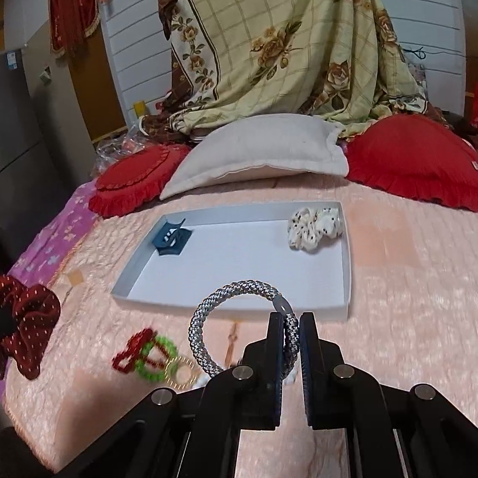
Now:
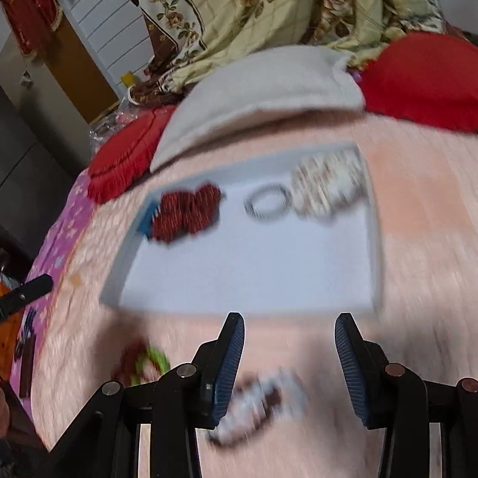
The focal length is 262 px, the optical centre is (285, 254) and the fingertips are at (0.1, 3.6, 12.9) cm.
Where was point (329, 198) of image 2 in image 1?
[316, 235]
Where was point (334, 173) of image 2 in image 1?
[321, 219]
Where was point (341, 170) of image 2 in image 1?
[327, 218]
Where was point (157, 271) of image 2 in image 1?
[167, 277]
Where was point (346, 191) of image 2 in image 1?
[330, 231]
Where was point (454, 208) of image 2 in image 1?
[407, 250]
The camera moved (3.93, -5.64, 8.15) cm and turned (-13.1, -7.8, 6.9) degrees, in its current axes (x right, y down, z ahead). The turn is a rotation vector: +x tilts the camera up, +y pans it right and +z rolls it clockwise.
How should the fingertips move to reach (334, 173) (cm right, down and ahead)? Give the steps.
Same point in image 1: (321, 219)
Lens distortion: too large to triangulate
Depth ≈ 25.7 cm
Right of the camera ≈ 5.1 cm
Down from the camera ≈ -8.3 cm
Offset = (right, down, depth) − fingertips = (5.1, -8.3, 25.7) − (0.1, 3.6, 12.9) = (5.0, -11.9, 12.8) cm
Would closing now pinch that exact spot? no
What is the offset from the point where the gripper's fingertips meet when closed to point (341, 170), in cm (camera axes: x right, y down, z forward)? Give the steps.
Same point in image 1: (327, 218)
Lens distortion: too large to triangulate
Depth ≈ 25.8 cm
Right of the camera ≈ 5.9 cm
Down from the camera ≈ -8.8 cm
Offset = (right, down, depth) − fingertips = (5.9, -8.8, 25.8) − (0.1, 3.6, 12.9) = (5.8, -12.4, 12.9) cm
Would closing now pinch that exact spot? no
